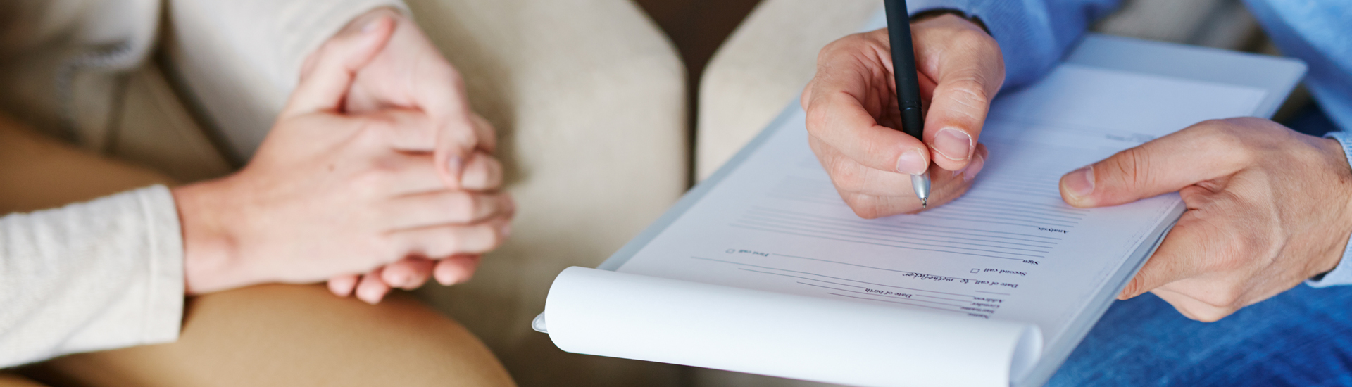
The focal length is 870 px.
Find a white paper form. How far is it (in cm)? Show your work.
Pixel: (953, 237)
Edge pixels: (618, 269), (1262, 96)
Apparent size = sqrt((1262 - 618)**2 + (269 - 96)**2) = 667 px
True size ~ 27.0 cm
Depth = focal length * true size / apparent size = 870 * 27.0 / 667 = 35.2 cm
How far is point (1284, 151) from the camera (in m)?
0.367
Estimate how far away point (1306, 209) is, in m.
0.372
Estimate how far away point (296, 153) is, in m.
0.507
